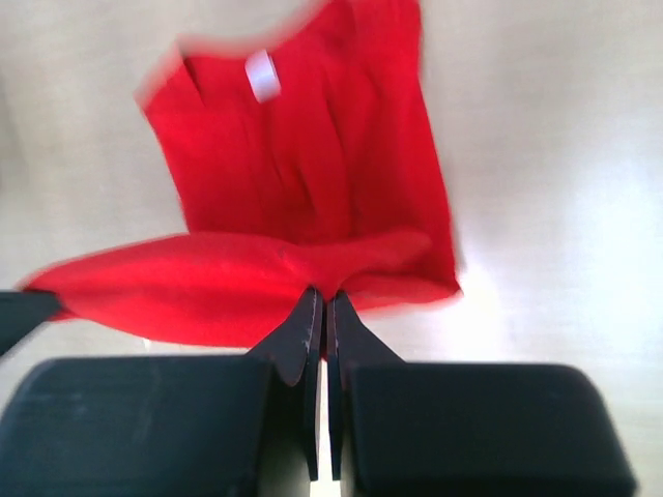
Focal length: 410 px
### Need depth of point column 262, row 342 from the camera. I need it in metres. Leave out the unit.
0.092

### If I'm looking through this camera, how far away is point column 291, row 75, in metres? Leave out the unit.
0.299

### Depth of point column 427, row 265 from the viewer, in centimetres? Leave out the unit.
28.6

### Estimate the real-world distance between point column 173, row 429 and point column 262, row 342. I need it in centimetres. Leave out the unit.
6.2

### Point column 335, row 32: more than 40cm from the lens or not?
No.

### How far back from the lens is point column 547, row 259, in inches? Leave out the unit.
10.8

